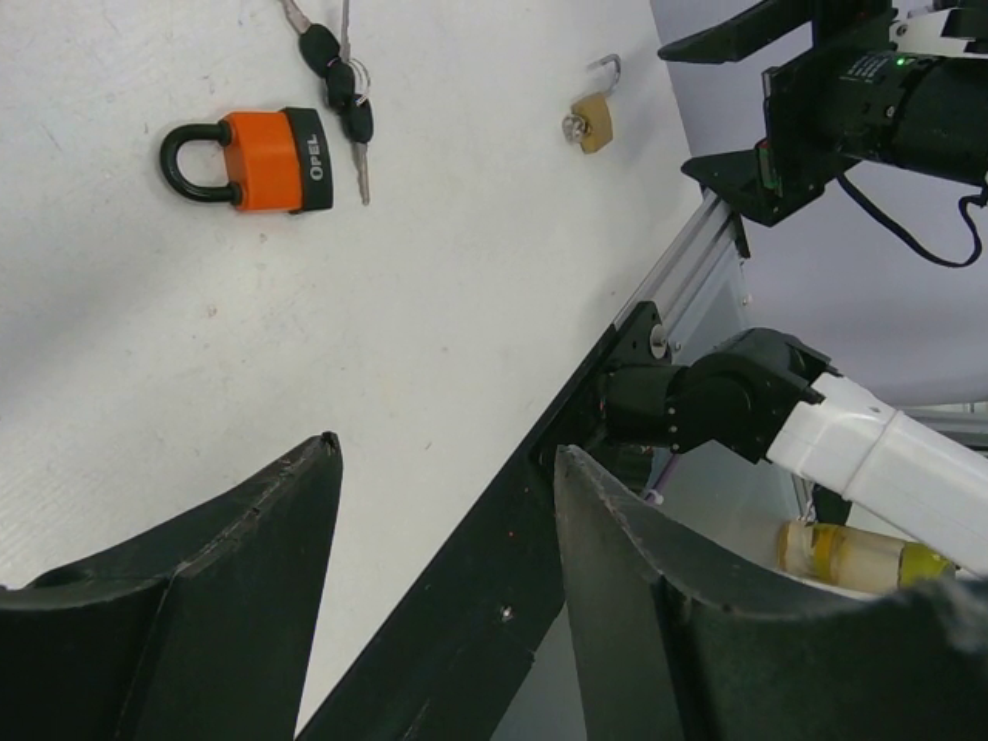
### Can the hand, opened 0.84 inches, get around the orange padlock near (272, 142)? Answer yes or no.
no

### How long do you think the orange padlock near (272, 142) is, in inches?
approx. 2.8 inches

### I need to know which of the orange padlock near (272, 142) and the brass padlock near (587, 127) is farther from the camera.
the brass padlock

